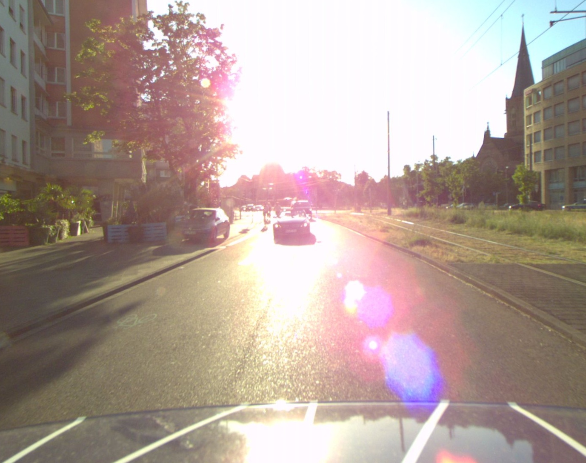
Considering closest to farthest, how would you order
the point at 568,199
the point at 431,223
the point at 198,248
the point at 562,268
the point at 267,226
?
the point at 562,268 < the point at 198,248 < the point at 431,223 < the point at 267,226 < the point at 568,199

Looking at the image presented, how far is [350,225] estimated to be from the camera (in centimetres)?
2627

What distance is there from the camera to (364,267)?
10140 mm

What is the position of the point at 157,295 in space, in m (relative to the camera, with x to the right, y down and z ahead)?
(-2.65, 1.23, 7.93)

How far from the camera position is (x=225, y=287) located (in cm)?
829

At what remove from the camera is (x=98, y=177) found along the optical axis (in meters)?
33.0

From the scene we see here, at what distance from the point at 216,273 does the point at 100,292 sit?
2.74 meters

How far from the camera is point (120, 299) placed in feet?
25.2

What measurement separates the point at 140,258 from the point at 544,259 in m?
12.2

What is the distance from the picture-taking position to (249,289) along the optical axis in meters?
8.07

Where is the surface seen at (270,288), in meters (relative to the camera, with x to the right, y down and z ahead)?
(-0.44, 1.14, 8.05)

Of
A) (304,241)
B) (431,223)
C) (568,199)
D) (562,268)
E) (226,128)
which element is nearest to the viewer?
(562,268)

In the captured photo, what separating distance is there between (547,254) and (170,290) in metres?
10.5

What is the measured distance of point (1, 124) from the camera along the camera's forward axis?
73.8 ft

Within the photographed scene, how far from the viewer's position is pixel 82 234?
23424 millimetres

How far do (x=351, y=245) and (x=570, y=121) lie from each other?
61223 mm

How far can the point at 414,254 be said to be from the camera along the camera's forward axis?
36.9 feet

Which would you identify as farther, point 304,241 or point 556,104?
point 556,104

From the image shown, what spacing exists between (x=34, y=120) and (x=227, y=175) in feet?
52.9

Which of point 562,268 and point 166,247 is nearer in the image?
point 562,268

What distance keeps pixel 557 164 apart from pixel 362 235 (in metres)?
59.4

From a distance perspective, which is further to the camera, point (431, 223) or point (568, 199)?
point (568, 199)

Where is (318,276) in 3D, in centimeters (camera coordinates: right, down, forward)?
(63, 105, 930)
